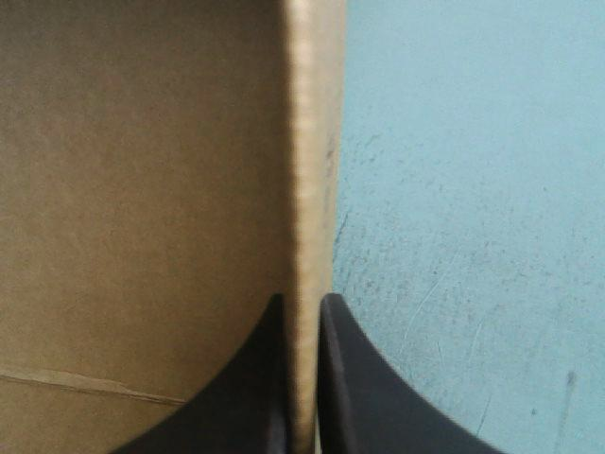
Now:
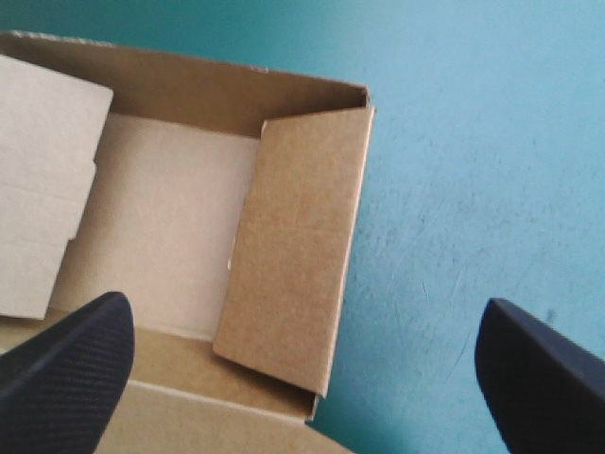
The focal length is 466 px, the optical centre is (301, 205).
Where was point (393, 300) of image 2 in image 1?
[407, 362]
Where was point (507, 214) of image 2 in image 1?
[522, 266]
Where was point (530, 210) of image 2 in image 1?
[545, 262]
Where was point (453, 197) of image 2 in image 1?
[465, 247]
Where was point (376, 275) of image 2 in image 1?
[387, 334]
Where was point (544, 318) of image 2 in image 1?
[565, 380]
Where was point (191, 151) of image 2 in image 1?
hidden
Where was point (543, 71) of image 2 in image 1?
[549, 116]
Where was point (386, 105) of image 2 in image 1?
[392, 147]
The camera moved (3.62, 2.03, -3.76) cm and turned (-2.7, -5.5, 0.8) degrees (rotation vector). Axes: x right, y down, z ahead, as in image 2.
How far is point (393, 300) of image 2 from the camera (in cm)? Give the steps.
In image 1: (407, 362)
Lens distortion: small
Corrected for the turn = (407, 362) rotated by (2.7, 5.5, -0.8) degrees = (455, 340)
Shift in x = 455 − 393 = 62 px
Pixels from centre = 455 − 301 = 154 px
Depth = (focal length × move right − pixels from centre × move ahead) / shift = (466 × 3.62 − 154 × (-3.76)) / 62 = (1686.92 − (-579.04)) / 62 = 2265.96 / 62 = 36.5 cm
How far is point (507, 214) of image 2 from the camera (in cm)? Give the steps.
In image 1: (522, 266)
Lens distortion: small
Corrected for the turn = (522, 266) rotated by (2.7, 5.5, -0.8) degrees = (579, 243)
Shift in x = 579 − 507 = 72 px
Pixels from centre = 579 − 301 = 278 px
Depth = (focal length × move right − pixels from centre × move ahead) / shift = (466 × 3.62 − 278 × (-3.76)) / 72 = (1686.92 − (-1045.28)) / 72 = 2732.2 / 72 = 37.9 cm
